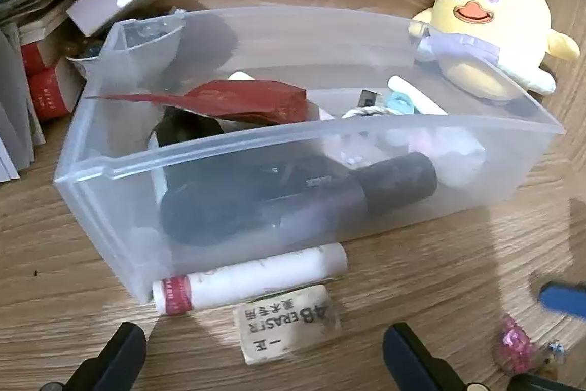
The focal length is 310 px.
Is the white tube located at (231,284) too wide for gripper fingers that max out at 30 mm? No.
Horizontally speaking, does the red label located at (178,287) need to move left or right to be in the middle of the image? Right.
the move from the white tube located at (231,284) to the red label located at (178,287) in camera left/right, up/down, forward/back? 21 mm left, 1 mm down and 4 mm back.
